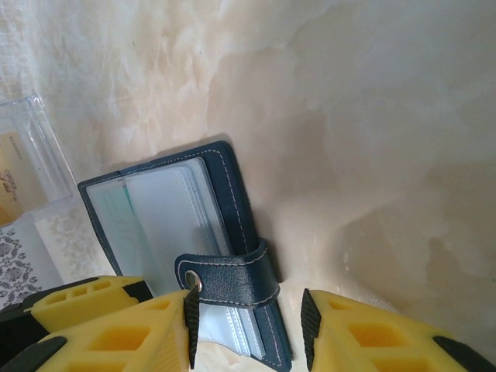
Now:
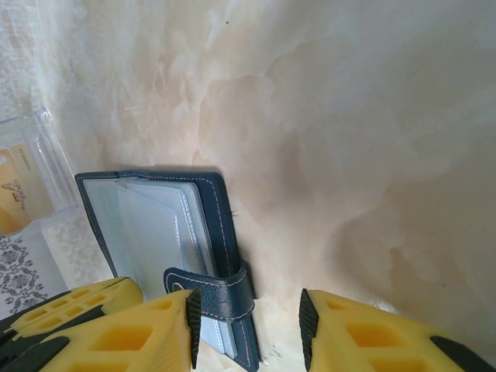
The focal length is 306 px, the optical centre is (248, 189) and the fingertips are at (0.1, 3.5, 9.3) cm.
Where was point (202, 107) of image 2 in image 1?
[212, 85]
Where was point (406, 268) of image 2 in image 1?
[447, 261]
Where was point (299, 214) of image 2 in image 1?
[323, 200]
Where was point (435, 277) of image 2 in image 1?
[484, 270]
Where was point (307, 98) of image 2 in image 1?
[337, 71]
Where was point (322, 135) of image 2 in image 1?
[354, 112]
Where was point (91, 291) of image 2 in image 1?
[88, 285]
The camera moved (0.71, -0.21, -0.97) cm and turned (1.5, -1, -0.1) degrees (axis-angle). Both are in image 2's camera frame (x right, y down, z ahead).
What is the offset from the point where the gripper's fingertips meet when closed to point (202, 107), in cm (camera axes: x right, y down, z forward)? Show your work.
Match in image 1: (212, 85)
Lens distortion: small
Without the rotation = (212, 85) rotated by (-1.5, 1, 0.1) degrees = (218, 94)
Parallax in x = 218 - 202 = 16 px
Pixels from centre = 218 - 248 = -30 px
Depth = (focal length × move right - pixels from centre × move ahead) / parallax = (306 × 0.71 - (-30) × (-0.97)) / 16 = (217.26 - 29.1) / 16 = 188.16 / 16 = 11.8 cm
Right of the camera = (x - centre x) × depth / focal length = (202 - 248) × 11.8 / 306 = -1.8 cm
Down from the camera = (y - centre y) × depth / focal length = (107 - 189) × 11.8 / 306 = -3.2 cm
Offset = (right, down, depth) - fingertips = (-1.8, -3.2, 11.8) - (0.1, 3.5, 9.3) = (-1.9, -6.7, 2.5) cm
Would closing now pinch that exact spot? no
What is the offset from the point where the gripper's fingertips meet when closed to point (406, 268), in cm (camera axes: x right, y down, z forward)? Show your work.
Match in image 1: (447, 261)
Lens distortion: small
Without the rotation = (447, 261) rotated by (-1.5, 1, 0.1) degrees = (456, 271)
Parallax in x = 456 - 406 = 50 px
Pixels from centre = 456 - 248 = 208 px
Depth = (focal length × move right - pixels from centre × move ahead) / parallax = (306 × 0.71 - 208 × (-0.97)) / 50 = (217.26 - (-201.76)) / 50 = 419.02 / 50 = 8.4 cm
Right of the camera = (x - centre x) × depth / focal length = (406 - 248) × 8.4 / 306 = 4.3 cm
Down from the camera = (y - centre y) × depth / focal length = (268 - 189) × 8.4 / 306 = 2.2 cm
Offset = (right, down, depth) - fingertips = (4.3, 2.2, 8.4) - (0.1, 3.5, 9.3) = (4.2, -1.3, -0.9) cm
Would closing now pinch that exact spot? maybe
